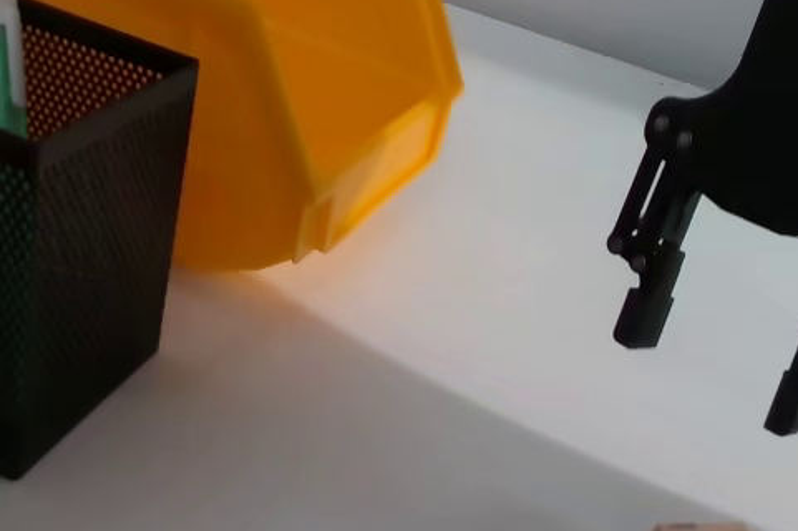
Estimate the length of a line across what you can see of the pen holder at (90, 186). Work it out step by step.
Real size ~ 12.4 cm
Edge pixels: (50, 447), (109, 30)
Apparent size = sqrt((109 - 50)**2 + (447 - 30)**2) = 421 px
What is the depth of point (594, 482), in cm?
34.8
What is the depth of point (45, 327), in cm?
27.2
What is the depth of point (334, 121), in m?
0.48
